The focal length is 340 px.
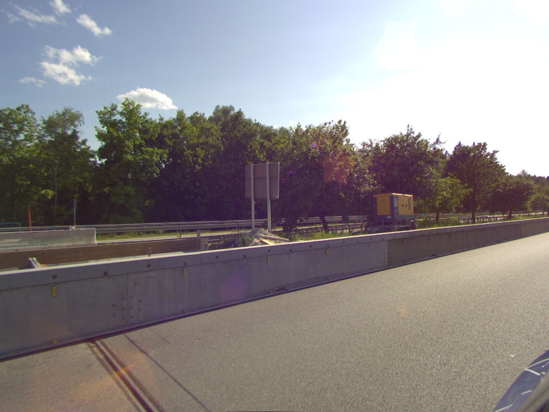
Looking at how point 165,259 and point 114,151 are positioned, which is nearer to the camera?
point 165,259

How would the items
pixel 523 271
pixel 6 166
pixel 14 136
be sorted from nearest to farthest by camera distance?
1. pixel 523 271
2. pixel 6 166
3. pixel 14 136

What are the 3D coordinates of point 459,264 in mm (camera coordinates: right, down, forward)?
(4432, 1354, 8375)

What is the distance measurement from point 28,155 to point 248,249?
24091 mm

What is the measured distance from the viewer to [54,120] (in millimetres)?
25002

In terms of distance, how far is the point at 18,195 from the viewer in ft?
86.7

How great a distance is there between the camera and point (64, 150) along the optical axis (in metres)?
26.6

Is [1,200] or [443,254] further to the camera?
[1,200]

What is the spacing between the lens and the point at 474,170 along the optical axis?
33308 mm

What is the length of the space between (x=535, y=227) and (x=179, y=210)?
86.5ft

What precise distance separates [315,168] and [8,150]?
84.3 ft

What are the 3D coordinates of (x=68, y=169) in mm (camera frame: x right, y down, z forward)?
(-17140, -2896, 27711)

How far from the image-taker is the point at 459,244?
1086 centimetres

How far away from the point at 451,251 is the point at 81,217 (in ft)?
90.4

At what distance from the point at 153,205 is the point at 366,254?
27.9 m

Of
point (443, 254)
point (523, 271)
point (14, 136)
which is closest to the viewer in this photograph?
point (523, 271)

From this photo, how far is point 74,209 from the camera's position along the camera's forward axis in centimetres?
2634

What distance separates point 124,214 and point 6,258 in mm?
22534

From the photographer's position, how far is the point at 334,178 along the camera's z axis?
1625cm

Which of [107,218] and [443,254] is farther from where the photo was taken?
[107,218]

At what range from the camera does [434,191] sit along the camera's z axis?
22.7m

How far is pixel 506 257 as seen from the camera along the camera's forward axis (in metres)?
9.78

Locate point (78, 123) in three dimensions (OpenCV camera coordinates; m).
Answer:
(-16.11, -6.48, 27.27)
